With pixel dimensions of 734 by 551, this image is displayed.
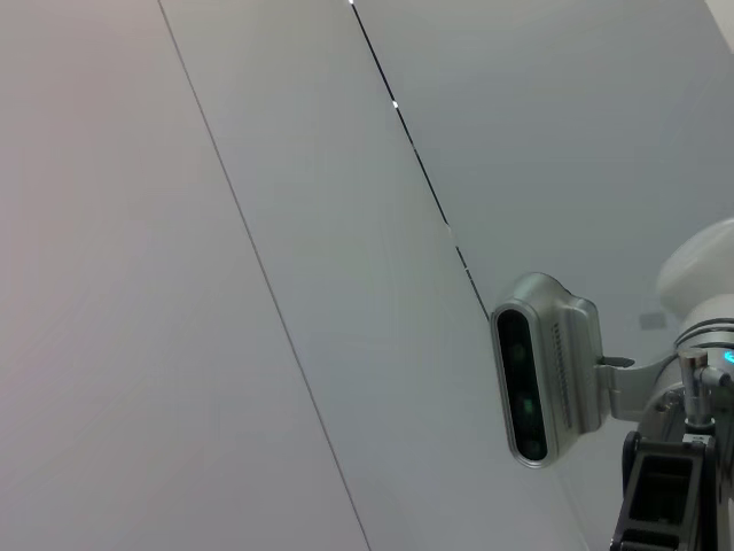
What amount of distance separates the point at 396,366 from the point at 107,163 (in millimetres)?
368

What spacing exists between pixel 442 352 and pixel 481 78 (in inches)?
13.69

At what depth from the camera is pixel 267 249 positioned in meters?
0.655

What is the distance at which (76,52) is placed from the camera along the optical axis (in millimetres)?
555

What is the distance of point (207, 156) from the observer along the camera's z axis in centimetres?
63.1

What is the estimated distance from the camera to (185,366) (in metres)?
0.537

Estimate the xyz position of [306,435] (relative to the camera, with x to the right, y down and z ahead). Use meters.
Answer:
(-0.046, 0.138, 0.615)

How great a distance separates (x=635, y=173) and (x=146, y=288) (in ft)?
1.978

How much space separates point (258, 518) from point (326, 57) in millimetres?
548

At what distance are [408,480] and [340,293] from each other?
20.2cm

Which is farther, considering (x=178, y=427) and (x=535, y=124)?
(x=535, y=124)

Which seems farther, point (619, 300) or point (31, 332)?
point (619, 300)

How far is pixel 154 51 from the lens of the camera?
0.622 metres

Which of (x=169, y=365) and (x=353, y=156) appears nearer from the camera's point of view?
(x=169, y=365)

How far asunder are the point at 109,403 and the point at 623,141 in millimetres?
658

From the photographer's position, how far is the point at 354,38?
92.1 centimetres

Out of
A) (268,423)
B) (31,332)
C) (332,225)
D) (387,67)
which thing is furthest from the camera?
(387,67)

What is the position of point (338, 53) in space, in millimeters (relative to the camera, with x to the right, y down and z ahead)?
(-25, -281, 876)

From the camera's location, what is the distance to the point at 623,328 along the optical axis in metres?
0.894

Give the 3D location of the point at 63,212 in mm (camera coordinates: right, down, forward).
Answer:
(-210, -47, 500)

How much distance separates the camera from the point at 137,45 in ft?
1.993

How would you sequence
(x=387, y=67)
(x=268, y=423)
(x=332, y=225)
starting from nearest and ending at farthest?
(x=268, y=423) → (x=332, y=225) → (x=387, y=67)

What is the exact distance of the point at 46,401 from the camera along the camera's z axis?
17.63 inches
